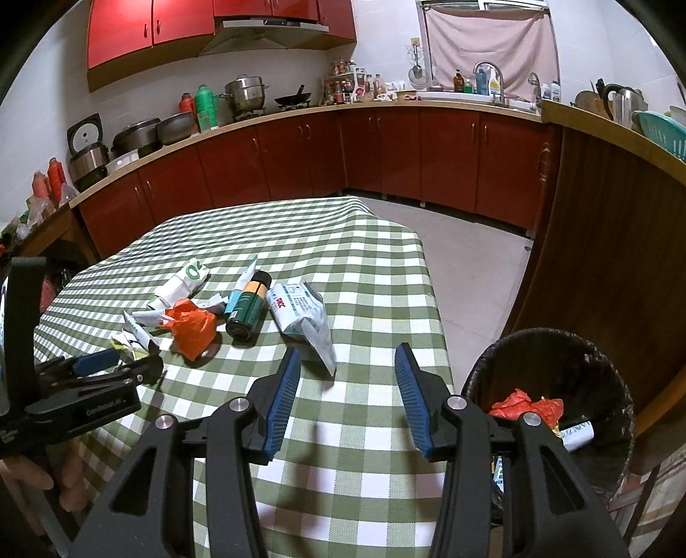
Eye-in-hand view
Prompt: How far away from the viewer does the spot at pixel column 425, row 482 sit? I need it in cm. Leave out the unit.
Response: 10.3

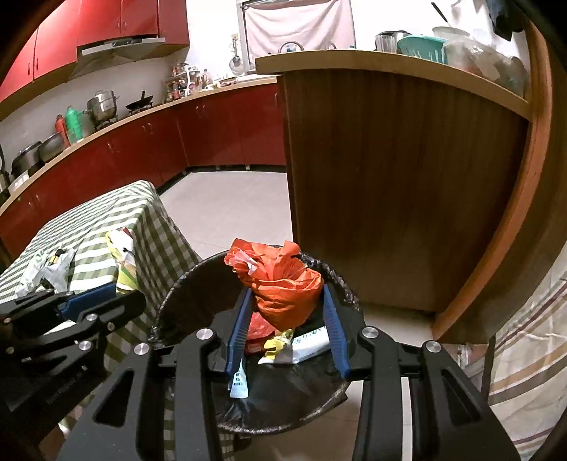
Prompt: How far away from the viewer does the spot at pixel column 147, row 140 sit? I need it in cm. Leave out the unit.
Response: 134.4

